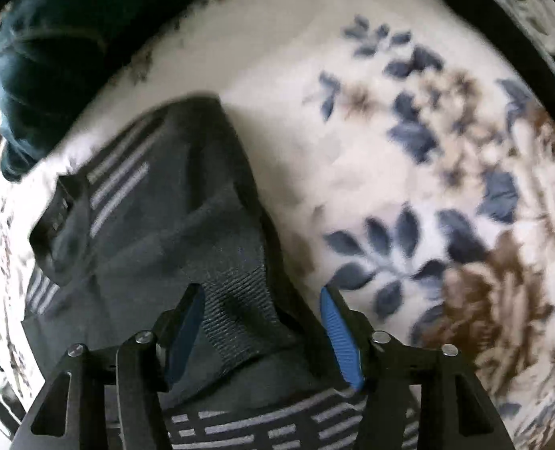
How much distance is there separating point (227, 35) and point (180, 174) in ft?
0.504

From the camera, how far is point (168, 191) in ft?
0.520

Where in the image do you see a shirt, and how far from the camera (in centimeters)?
(184, 214), 15.3 centimeters

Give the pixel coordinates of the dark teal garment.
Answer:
[48, 47]

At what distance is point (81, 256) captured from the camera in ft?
0.604

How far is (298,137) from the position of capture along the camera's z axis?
6.51 inches

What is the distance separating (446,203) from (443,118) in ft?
0.216

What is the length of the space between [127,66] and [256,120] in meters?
0.205

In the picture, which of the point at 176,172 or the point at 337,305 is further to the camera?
the point at 176,172

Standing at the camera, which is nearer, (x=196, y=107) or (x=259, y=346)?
(x=259, y=346)

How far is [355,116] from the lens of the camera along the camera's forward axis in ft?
0.516

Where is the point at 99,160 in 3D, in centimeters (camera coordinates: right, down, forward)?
(-17.2, -6.3, 18.7)

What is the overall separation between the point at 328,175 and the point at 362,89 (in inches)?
2.94

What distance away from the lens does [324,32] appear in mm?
162

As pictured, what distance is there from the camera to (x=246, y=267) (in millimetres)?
137

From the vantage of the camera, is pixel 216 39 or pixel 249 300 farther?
pixel 216 39

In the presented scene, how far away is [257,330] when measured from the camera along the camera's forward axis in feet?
0.436

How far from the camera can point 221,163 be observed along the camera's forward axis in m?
0.158

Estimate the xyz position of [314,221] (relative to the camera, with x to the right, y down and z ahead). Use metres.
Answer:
(0.025, -0.002, 0.162)
